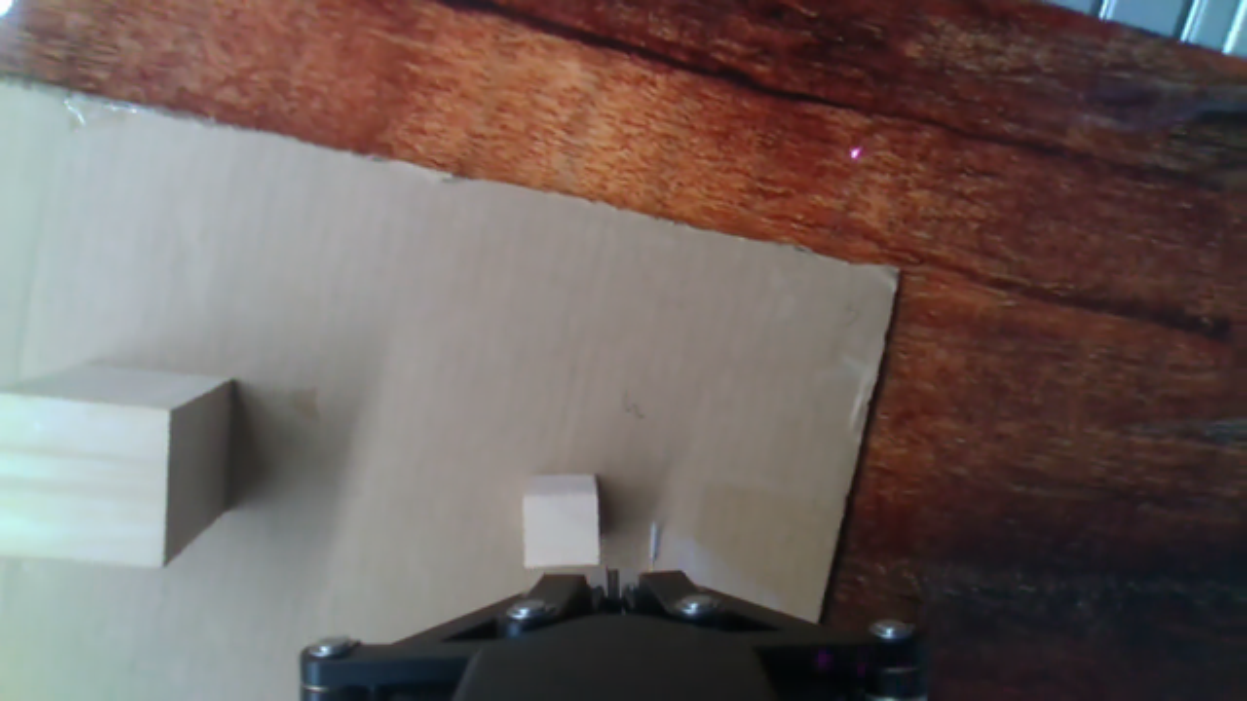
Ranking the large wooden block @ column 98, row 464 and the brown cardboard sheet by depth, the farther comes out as the brown cardboard sheet.
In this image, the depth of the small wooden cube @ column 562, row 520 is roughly 347 mm.
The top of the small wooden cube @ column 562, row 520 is 40 mm above the work surface.
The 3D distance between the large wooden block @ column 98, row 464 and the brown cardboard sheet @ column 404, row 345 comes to 116 mm.
